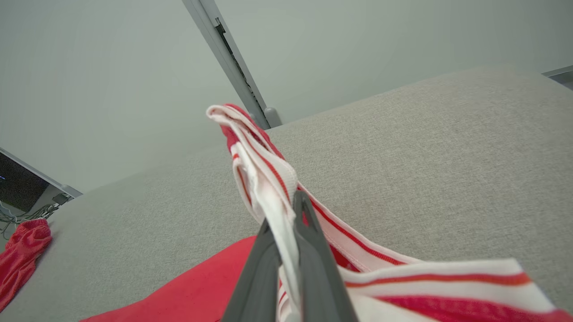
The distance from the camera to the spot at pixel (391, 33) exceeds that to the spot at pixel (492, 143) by 32.8 cm.
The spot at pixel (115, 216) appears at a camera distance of 38.7 cm.
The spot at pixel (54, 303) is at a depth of 29.2 cm.
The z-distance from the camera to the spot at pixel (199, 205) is 31.3 cm.
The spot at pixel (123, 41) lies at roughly 56.8 cm from the camera.
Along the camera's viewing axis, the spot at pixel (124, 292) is 25.9 cm out.
